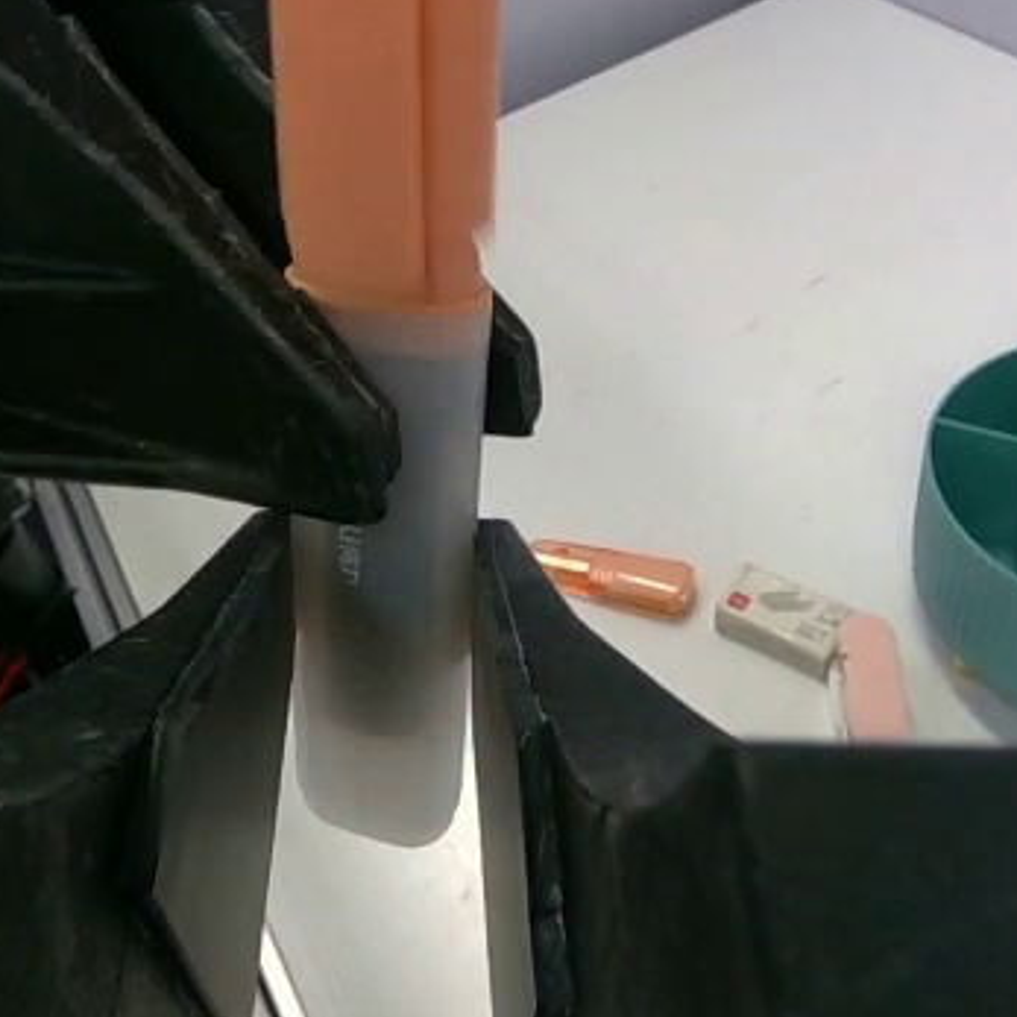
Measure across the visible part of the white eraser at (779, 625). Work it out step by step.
Physical span ≈ 3.6 cm
Endpoints: (766, 655), (799, 583)
Span in pixels = √((799 − 766)² + (655 − 583)²) = 79 px
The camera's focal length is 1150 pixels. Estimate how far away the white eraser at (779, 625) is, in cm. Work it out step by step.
Depth = focal length × physical span / span in pixels = 1150 × 3.6 / 79 = 52.4 cm
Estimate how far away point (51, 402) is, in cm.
15.1
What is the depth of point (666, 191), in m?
0.77
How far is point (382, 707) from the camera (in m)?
0.14
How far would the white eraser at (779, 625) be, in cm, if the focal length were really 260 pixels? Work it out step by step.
Depth = focal length × physical span / span in pixels = 260 × 3.6 / 79 = 11.8 cm
